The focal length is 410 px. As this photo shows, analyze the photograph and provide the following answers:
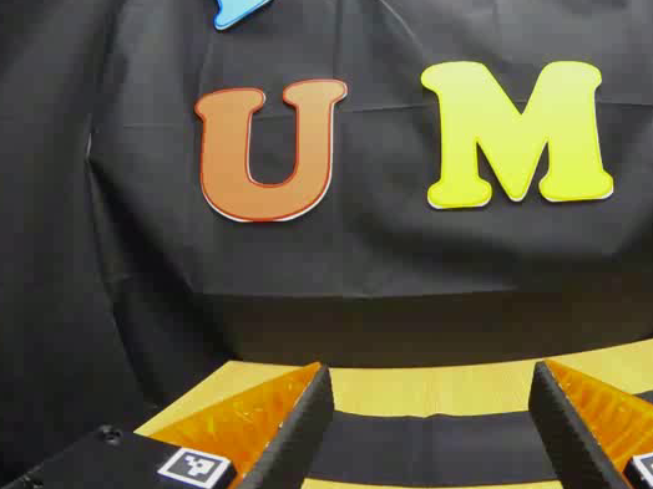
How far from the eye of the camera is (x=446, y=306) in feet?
2.162

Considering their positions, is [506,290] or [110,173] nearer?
[506,290]

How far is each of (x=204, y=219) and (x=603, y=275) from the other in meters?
0.757

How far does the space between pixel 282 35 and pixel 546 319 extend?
80.7 cm

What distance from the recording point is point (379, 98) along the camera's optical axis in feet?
2.155

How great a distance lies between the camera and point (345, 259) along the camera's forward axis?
685mm

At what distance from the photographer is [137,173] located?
0.757 meters

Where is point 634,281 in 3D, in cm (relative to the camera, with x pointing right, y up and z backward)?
(56.8, -9.6, -58.2)

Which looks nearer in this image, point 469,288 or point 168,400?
point 469,288

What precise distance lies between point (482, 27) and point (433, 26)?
9.7 centimetres

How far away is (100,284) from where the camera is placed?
0.753 metres

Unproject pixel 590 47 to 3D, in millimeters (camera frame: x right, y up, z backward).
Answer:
(490, 441, -559)

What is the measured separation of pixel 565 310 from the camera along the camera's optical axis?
0.623 metres

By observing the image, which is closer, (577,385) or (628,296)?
(577,385)

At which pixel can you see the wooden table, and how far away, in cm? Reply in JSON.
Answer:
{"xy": [443, 390], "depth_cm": 56.5}

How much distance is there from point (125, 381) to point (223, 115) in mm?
647

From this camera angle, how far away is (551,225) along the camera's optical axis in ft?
1.982

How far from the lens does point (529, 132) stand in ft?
1.962
